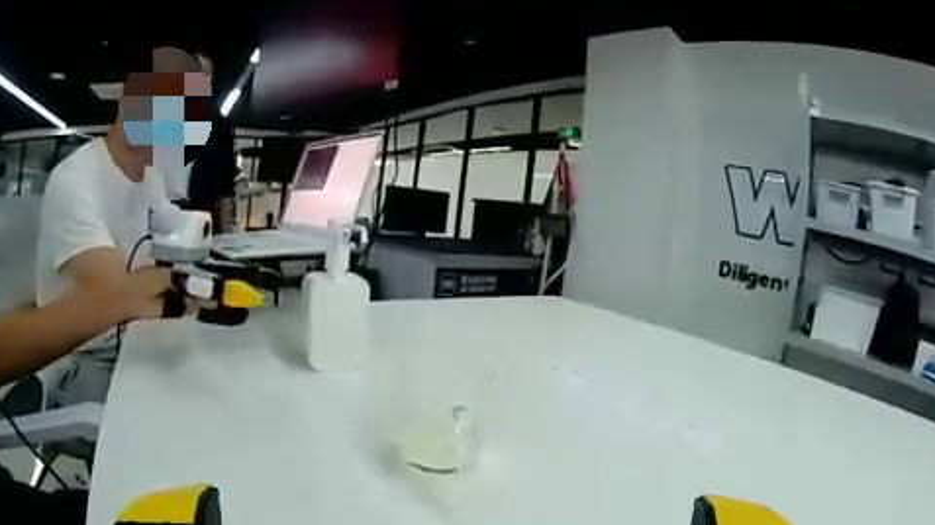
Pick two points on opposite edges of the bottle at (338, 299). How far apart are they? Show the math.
Real span ≈ 8.3 cm
Opposite edges: (302, 299), (367, 299)
Span in pixels = 367 - 302 = 65 px
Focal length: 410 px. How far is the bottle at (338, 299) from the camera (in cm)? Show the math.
Depth = focal length * real span / span in pixels = 410 * 8.3 / 65 = 52.4 cm
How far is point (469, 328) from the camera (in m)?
0.804
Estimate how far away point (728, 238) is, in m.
2.012
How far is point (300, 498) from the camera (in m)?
0.265
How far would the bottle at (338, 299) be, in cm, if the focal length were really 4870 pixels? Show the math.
Depth = focal length * real span / span in pixels = 4870 * 8.3 / 65 = 621.9 cm
